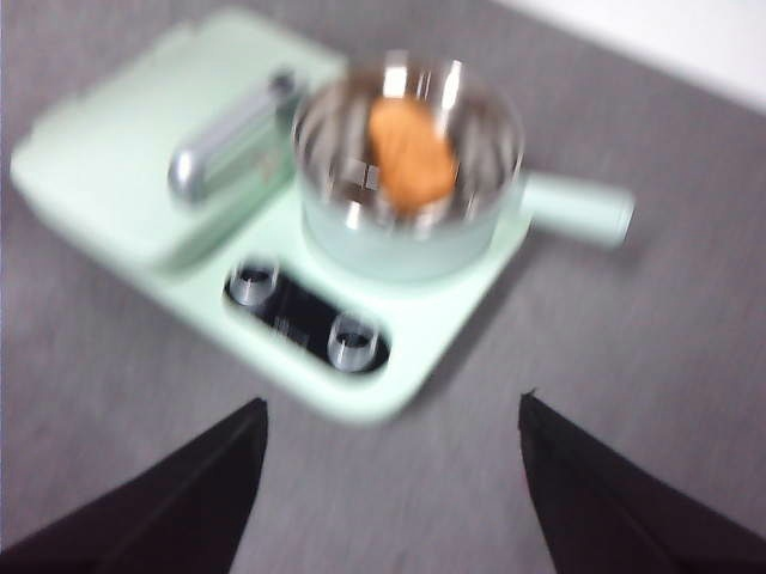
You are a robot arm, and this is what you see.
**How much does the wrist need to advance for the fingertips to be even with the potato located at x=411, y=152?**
~270 millimeters.

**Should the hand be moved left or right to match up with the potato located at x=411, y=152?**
Right.

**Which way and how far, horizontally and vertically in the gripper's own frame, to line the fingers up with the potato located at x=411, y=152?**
Right 12 millimeters / up 24 millimeters.

